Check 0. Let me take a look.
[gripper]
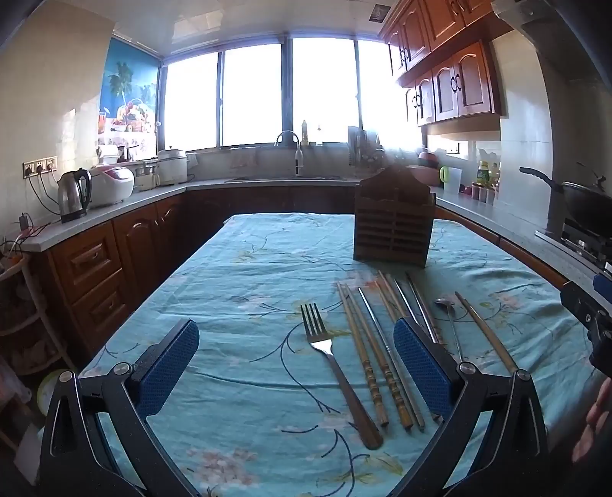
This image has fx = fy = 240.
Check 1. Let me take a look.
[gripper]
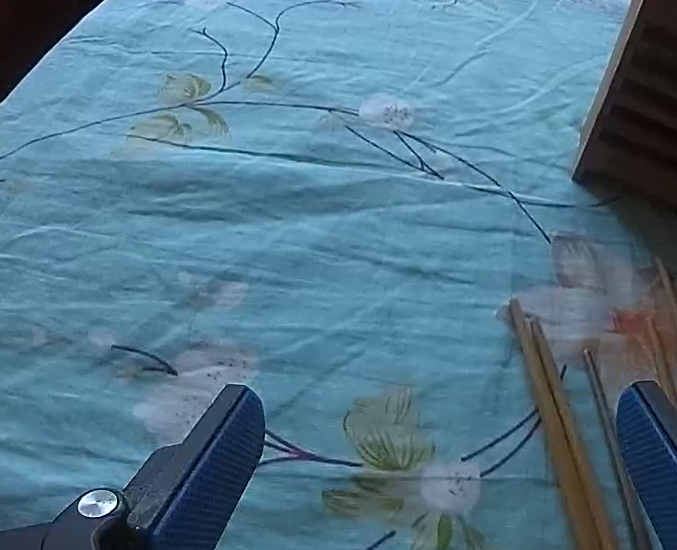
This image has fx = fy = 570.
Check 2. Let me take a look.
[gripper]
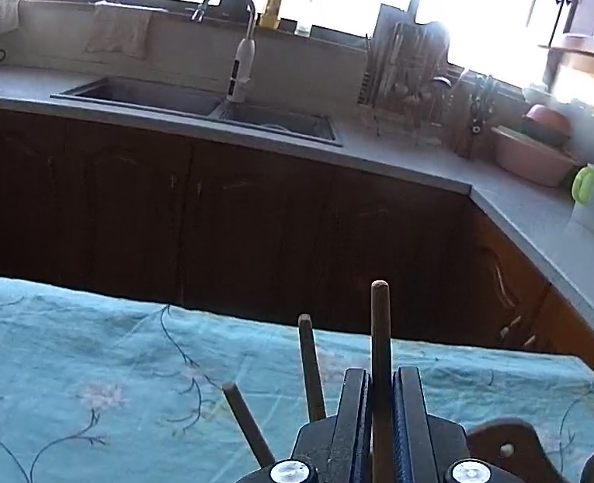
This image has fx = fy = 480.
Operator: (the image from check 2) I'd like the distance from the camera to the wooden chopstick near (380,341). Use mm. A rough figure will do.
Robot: 131 mm.
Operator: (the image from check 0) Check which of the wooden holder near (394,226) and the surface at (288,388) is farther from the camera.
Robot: The wooden holder near (394,226).
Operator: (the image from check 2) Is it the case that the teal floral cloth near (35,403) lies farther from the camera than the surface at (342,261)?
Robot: No.
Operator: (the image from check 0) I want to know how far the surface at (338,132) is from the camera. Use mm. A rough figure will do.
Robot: 1901 mm.
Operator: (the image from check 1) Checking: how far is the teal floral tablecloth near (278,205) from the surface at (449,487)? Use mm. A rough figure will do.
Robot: 134 mm.
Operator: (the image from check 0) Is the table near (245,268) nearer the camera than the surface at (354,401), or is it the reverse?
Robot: The surface at (354,401).
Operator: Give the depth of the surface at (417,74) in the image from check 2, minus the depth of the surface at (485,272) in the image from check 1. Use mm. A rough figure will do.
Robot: 1181 mm.
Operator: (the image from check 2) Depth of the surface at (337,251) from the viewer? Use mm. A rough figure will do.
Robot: 1249 mm.
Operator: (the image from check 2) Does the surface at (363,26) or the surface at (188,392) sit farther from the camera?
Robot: The surface at (363,26).
